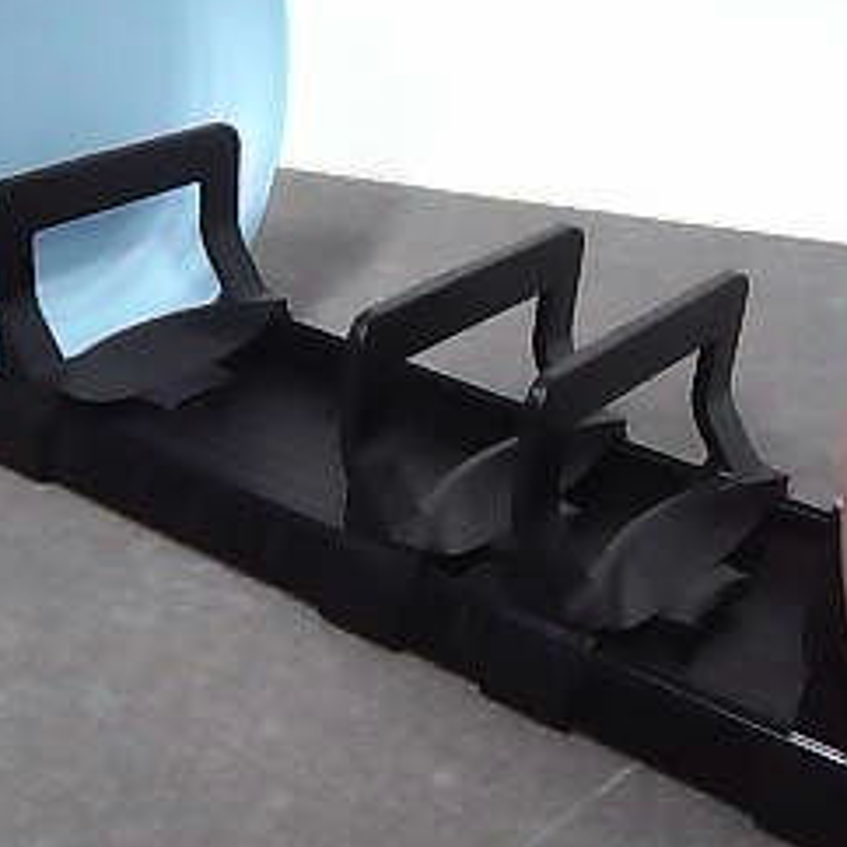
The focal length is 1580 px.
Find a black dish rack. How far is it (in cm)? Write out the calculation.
Location: (635, 596)
Endpoints: (497, 698), (694, 288)
Size in the image = √((694 - 497)² + (698 - 288)²) = 455 px
True size ≈ 11.3 cm
Distance from the camera = focal length × true size / size in the image = 1580 × 11.3 / 455 = 39.2 cm
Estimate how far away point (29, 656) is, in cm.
37.6
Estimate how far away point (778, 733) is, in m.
0.331
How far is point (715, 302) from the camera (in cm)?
40.0
